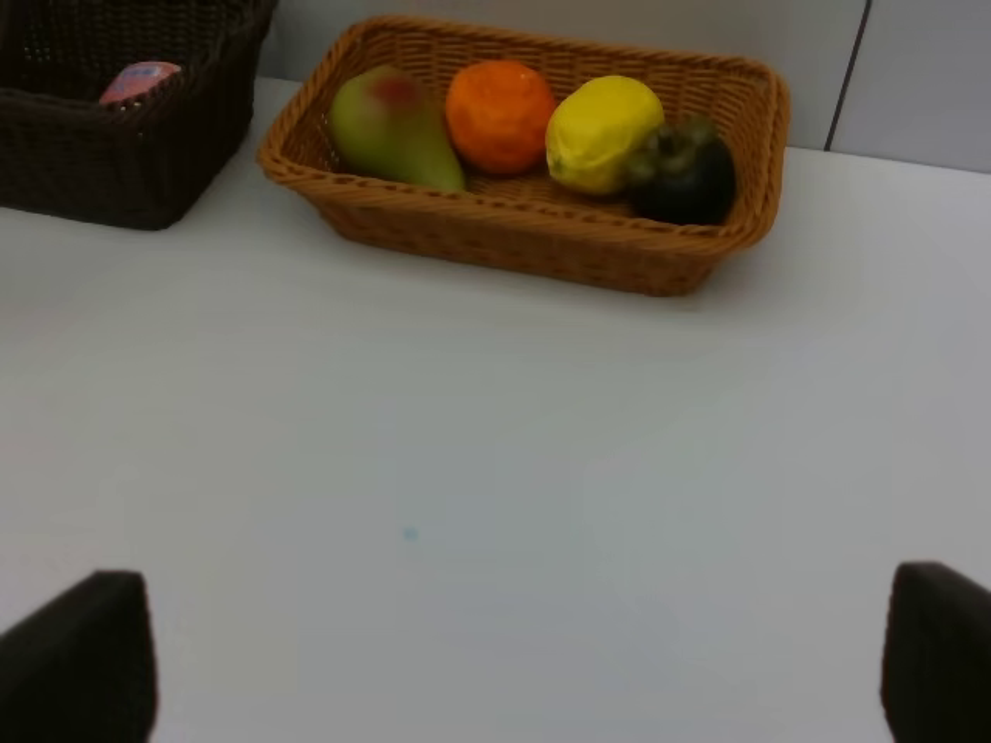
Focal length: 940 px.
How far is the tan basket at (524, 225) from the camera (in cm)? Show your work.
Actual size ≈ 29.6 cm
Edges: (273, 124), (780, 186)
Size in the image = √((780 - 273)² + (186 - 124)²) = 511 px
Depth = focal length × actual size / size in the image = 940 × 29.6 / 511 = 54.5 cm
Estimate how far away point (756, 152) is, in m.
0.568
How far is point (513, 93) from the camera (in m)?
0.593
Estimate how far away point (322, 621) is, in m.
0.412
